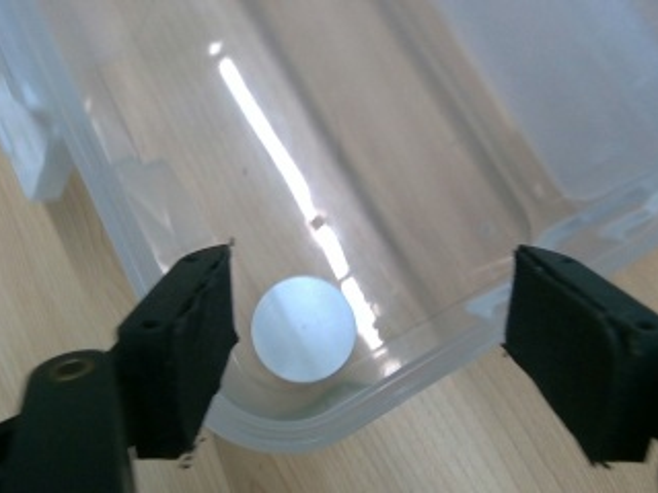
From where the camera stands, is pixel 165,442 or the small round white plastic disc @ 303,331 closer? -> pixel 165,442
What's the distance from my viewpoint to pixel 354,171? [m] Just the number. -> 0.246
What's the camera's distance to pixel 264,150? [m] Just the number. -> 0.244
How far off is pixel 469,146 from whoever took this picture? [m] Just the number. -> 0.256
Now determine: pixel 566,405 or pixel 478,181, which is farther from the camera? -> pixel 478,181
